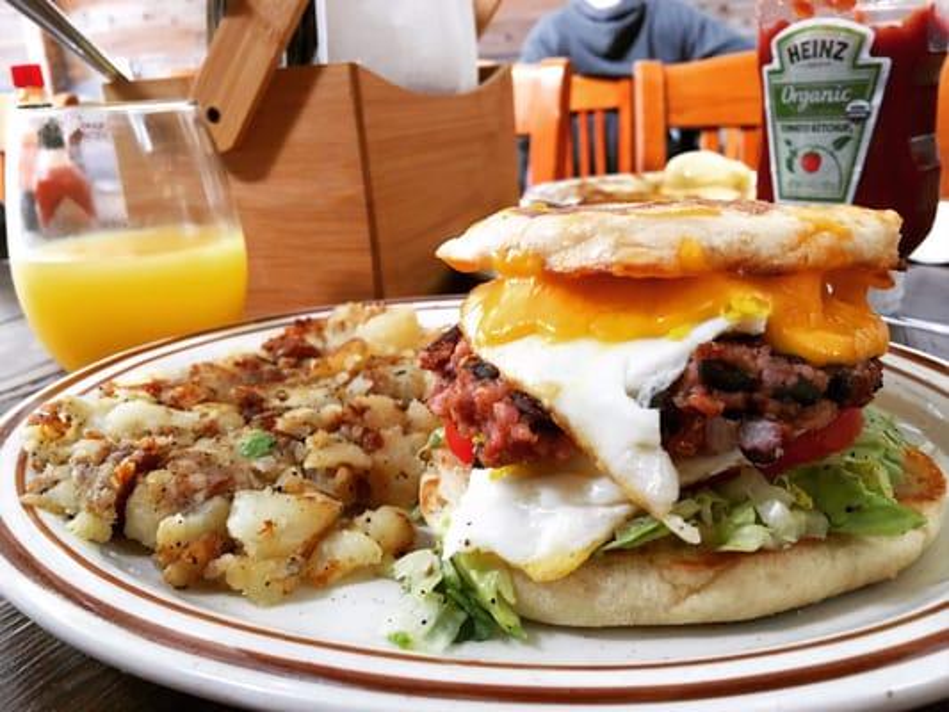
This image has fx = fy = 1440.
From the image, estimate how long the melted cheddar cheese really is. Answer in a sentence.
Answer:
In real life, the melted cheddar cheese is about 3.4 inches long.
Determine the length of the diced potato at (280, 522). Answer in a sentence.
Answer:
Lengthwise, the diced potato at (280, 522) comes in at around 1.0 inches.
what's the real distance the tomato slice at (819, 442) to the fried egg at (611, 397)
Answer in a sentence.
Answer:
The actual distance between the tomato slice at (819, 442) and the fried egg at (611, 397) is close to 2.0 inches.
